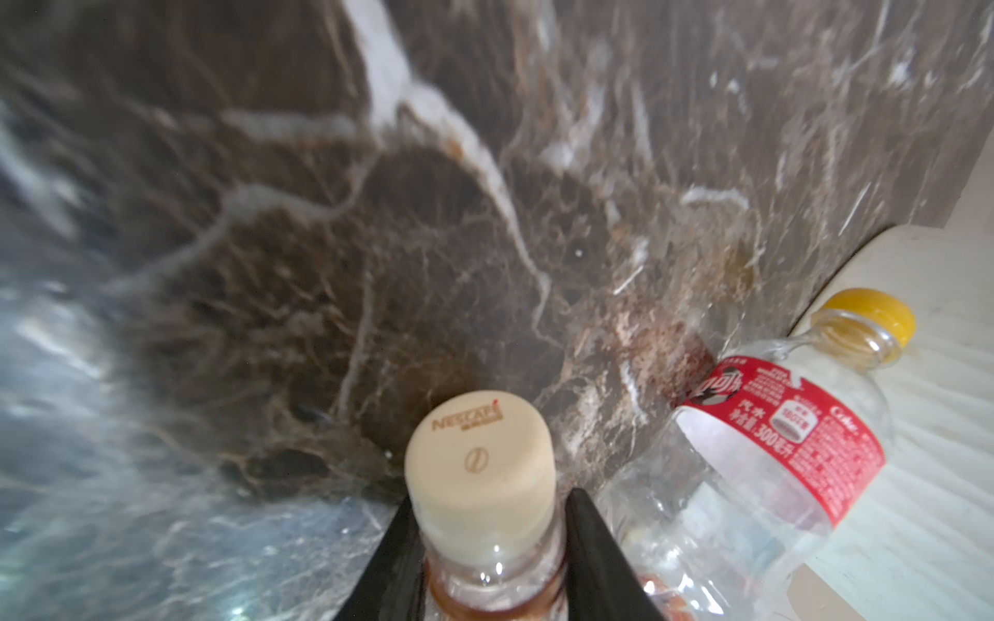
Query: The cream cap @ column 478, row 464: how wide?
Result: Approx. 1.2in
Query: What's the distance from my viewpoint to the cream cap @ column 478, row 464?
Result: Approx. 2.7in
